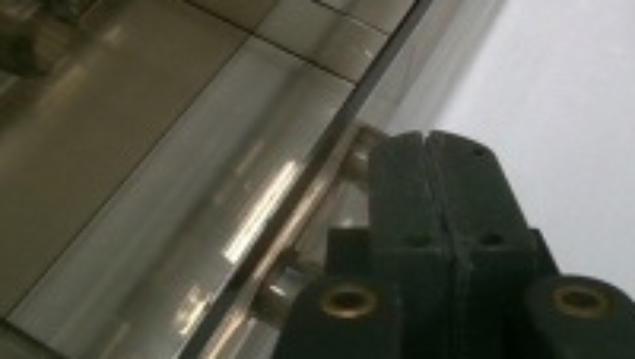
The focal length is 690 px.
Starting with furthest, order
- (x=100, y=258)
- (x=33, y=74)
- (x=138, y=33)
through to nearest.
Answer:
1. (x=138, y=33)
2. (x=100, y=258)
3. (x=33, y=74)

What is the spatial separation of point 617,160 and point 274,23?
0.076m

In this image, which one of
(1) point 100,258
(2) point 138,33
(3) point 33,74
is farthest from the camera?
(2) point 138,33

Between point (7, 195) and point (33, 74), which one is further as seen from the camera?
point (7, 195)

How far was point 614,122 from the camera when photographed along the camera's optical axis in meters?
0.140

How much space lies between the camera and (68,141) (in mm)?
126

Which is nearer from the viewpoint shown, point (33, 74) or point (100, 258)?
point (33, 74)

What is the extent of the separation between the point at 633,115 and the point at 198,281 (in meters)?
0.094

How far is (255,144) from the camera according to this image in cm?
13.0

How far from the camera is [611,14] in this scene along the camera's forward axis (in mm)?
155

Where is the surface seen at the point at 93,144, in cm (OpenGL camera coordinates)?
(-4.0, 0.6, -12.6)

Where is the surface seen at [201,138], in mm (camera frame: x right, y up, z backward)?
(-21, 8, -129)

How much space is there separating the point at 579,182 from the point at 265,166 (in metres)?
0.061

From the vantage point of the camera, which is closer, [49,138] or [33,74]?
[33,74]

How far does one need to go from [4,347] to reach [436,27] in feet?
0.312

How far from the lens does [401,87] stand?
0.410 ft

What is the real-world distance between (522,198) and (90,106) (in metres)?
0.083

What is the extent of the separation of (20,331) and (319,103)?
6.6 centimetres

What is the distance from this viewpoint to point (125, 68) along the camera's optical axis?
0.135 m

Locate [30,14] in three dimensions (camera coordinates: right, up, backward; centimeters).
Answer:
(-3.0, 1.8, -7.4)

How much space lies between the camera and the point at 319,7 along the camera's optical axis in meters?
0.148

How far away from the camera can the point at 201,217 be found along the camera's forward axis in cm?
12.2

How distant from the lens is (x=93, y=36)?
5.44 inches
